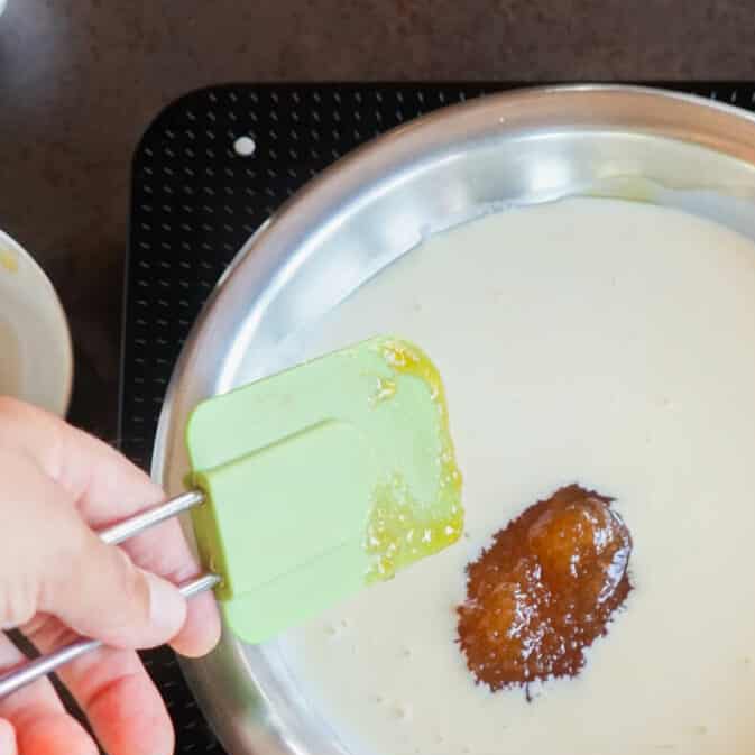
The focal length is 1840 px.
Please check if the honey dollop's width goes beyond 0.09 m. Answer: no
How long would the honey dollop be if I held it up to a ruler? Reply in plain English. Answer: Roughly 0.066 m at its longest.
